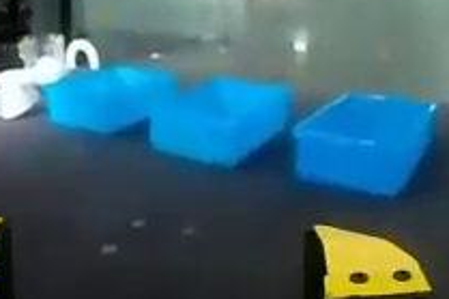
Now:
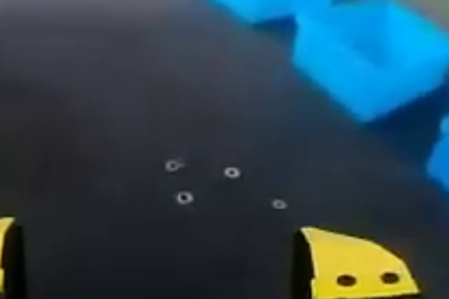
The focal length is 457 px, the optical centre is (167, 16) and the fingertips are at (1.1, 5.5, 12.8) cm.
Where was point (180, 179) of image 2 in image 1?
[100, 240]
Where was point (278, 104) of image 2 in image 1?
[154, 178]
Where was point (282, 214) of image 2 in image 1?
[192, 237]
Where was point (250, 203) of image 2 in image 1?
[164, 238]
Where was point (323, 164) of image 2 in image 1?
[210, 197]
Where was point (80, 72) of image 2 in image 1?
out of view
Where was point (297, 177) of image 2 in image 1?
[193, 210]
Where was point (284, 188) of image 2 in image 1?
[186, 219]
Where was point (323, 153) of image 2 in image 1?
[207, 192]
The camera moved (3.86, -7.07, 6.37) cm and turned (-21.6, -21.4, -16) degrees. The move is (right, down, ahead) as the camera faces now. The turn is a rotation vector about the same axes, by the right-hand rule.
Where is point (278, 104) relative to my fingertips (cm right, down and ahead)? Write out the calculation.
In image 1: (154, 178)
Lens distortion: small
Without the rotation = (154, 178) rotated by (21.6, 21.4, 16) degrees = (306, 17)
Disparity in y = 17 - 104 = -87 px
Pixels from centre = 17 - 16 = 1 px
Depth = (focal length * move down - pixels from centre * move ahead) / disparity = (457 * (-7.07) - 1 * 6.37) / (-87) = (-3230.99 - 6.37) / (-87) = -3237.36 / (-87) = 37.2 cm
Right of the camera ≈ 9.3 cm
Down from the camera ≈ 7.4 cm
From the fingertips = (right, down, depth) - fingertips = (9.3, 7.4, 37.2) - (1.1, 5.5, 12.8) = (8.2, 1.9, 24.4) cm
Between the fingers? no
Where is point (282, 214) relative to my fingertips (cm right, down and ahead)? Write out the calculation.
In image 1: (192, 237)
Lens distortion: noticeable, but triangulation still works here
Without the rotation = (192, 237) rotated by (21.6, 21.4, 16) degrees = (324, 80)
Disparity in y = 80 - 214 = -134 px
Pixels from centre = 80 - 16 = 64 px
Depth = (focal length * move down - pixels from centre * move ahead) / disparity = (457 * (-7.07) - 64 * 6.37) / (-134) = (-3230.99 - 407.68) / (-134) = -3638.67 / (-134) = 27.2 cm
Right of the camera ≈ 7.5 cm
Down from the camera ≈ 12.9 cm
From the fingertips = (right, down, depth) - fingertips = (7.5, 12.9, 27.2) - (1.1, 5.5, 12.8) = (6.4, 7.4, 14.4) cm
Between the fingers? no
